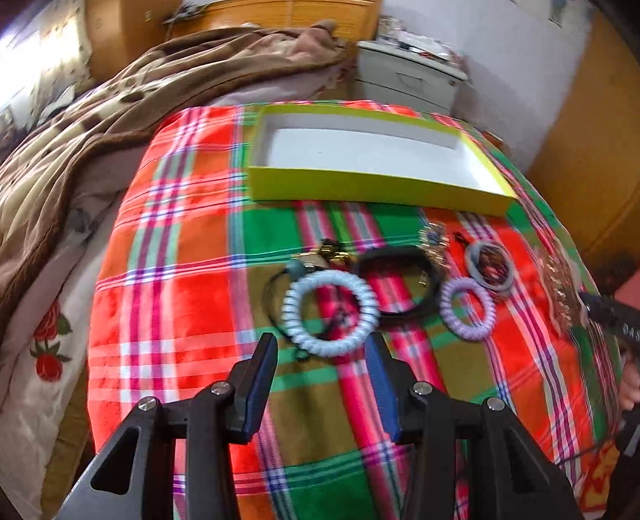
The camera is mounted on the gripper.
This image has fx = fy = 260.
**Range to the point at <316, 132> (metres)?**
approximately 0.286 m

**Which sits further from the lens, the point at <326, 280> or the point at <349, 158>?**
the point at <349, 158>

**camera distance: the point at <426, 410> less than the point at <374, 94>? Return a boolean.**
true

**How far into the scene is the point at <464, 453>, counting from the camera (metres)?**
approximately 0.104 m

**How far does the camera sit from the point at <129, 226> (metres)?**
approximately 0.177 m

